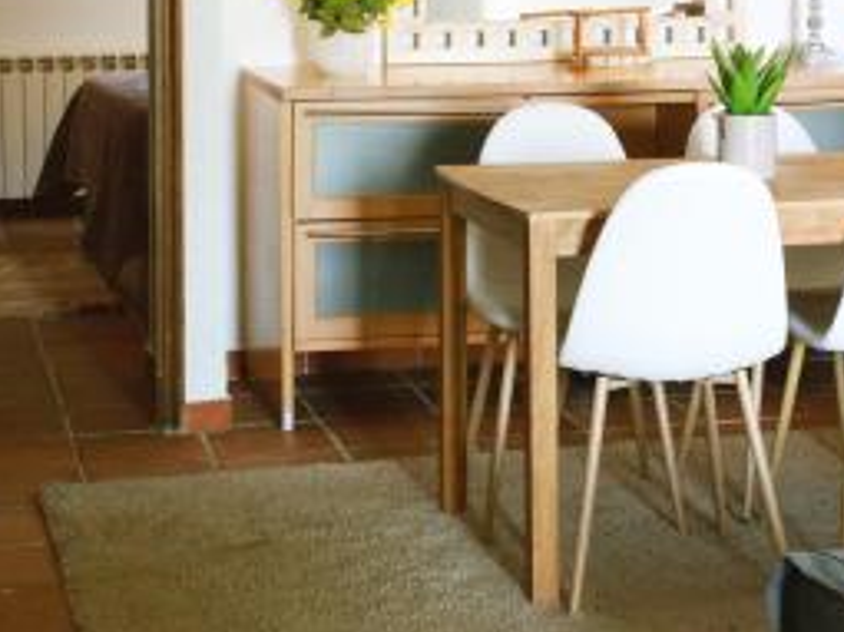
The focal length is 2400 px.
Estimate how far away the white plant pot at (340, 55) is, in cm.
639.5
